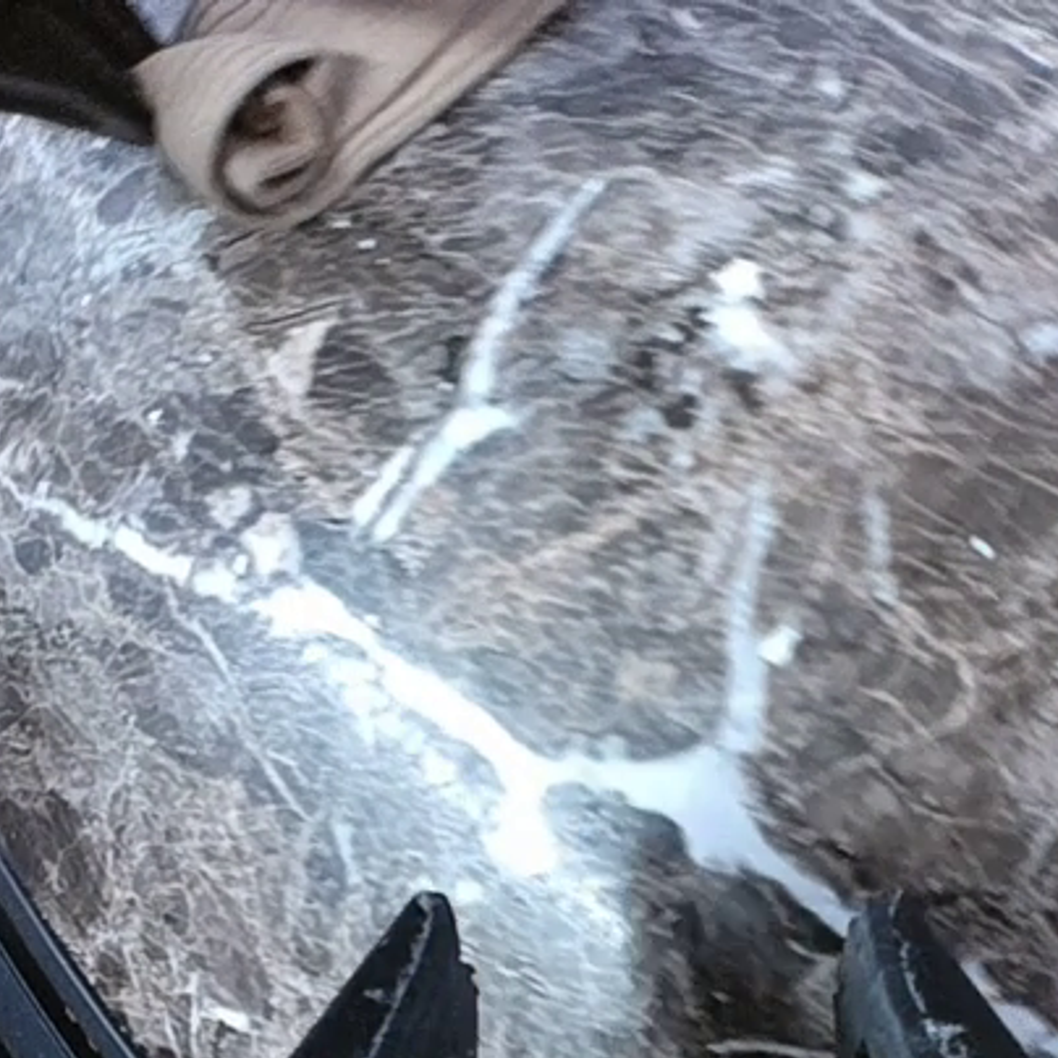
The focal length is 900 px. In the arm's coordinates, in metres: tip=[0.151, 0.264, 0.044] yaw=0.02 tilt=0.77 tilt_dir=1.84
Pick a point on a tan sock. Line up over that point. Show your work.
Tan sock: at (281, 98)
Going straight down, the gripper lands at: (726, 891)
Gap right in the image: about -0.073 m
Gap up in the image: about 0.131 m
Image right, in the arm's axes = (cos(yaw), sin(yaw)) = (cos(0.02), sin(0.02)) = (1.000, 0.020)
Image up, in the arm's axes = (-sin(yaw), cos(yaw)) = (-0.020, 1.000)
Move = gap right * image right + gap up * image up = -0.073 * (1.000, 0.020) + 0.131 * (-0.020, 1.000) = (-0.076, 0.130) m
Target = tip + move = (0.151, 0.264) + (-0.076, 0.130) = (0.075, 0.394) m
Distance to move = sqrt((-0.076)^2 + 0.130^2) = 0.151 m
Already lined up (within 0.02 m)? 0.151 >= 0.02, so no
